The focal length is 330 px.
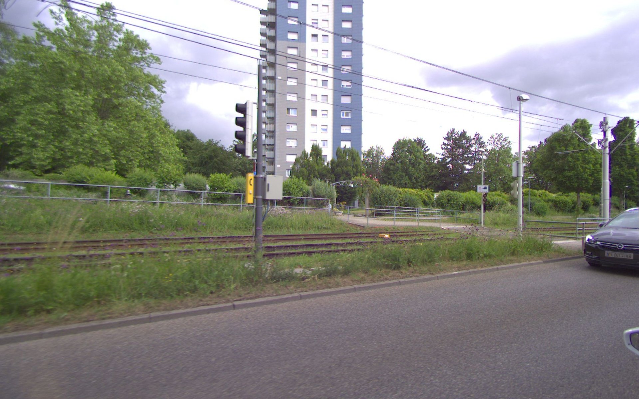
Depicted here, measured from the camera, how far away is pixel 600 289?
5.78 meters

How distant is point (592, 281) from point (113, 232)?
1429 centimetres

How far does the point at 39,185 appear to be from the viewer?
15.8m

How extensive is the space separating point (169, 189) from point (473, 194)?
26888 millimetres

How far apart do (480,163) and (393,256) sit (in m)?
73.7

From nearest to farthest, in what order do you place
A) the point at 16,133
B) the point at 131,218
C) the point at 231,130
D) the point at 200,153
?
the point at 231,130
the point at 131,218
the point at 16,133
the point at 200,153

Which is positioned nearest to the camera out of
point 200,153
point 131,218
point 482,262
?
point 482,262

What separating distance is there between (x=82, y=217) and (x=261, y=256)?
10.5 meters

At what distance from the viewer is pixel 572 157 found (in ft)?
104

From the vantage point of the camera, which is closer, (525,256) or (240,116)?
(240,116)

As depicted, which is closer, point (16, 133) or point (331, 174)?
point (16, 133)

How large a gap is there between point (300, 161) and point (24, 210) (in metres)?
42.1

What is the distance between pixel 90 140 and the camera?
28312mm

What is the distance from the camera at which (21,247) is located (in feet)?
28.5

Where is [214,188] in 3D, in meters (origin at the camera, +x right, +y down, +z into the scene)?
(-6.51, -0.82, 19.89)

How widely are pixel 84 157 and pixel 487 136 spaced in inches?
2828

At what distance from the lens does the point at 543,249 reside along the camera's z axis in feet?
31.0

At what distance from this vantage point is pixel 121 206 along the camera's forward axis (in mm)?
13458

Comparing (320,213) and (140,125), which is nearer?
(320,213)

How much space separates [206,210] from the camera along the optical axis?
50.5 ft

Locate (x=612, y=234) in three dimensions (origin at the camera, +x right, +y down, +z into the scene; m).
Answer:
(6.88, 0.73, 7.76)

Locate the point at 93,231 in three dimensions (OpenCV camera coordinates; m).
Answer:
(-8.47, 1.04, 12.13)

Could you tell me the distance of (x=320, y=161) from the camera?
52.0m
